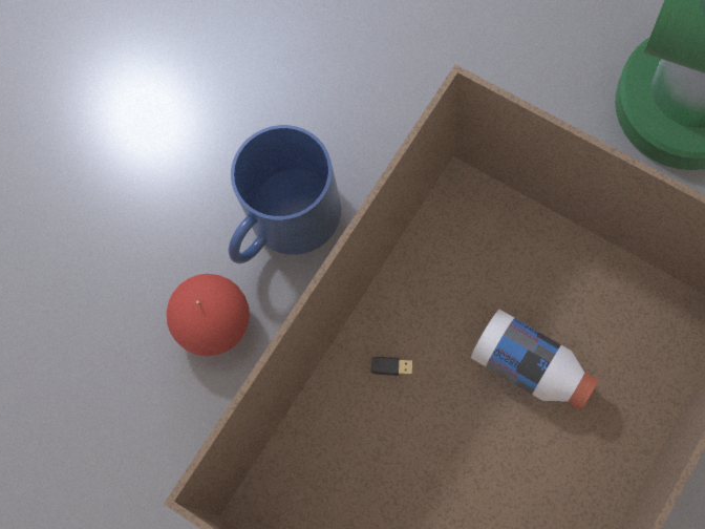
Give the depth of the plug at <390, 366> relative to the camera. [inches] A rough figure will do. Reply in plain English.
The camera is 36in from the plug at <390, 366>.

What's the distance to the surface at <635, 150> from the camera position? [inches] A rough figure will do. Reply in plain English.
Around 38in.

The bottle at <533, 361> to the surface at <385, 337>, how far? [inches] A rough figure will do. Reply in plain English.
That's roughly 5in.

please estimate depth for the surface at <478, 104>
[inches] A rough figure will do. Reply in plain English.
Roughly 33in.

I'd like the distance from the camera to the bottle at <533, 361>. [inches] A rough figure will do. Reply in plain English.
The depth is 34in.

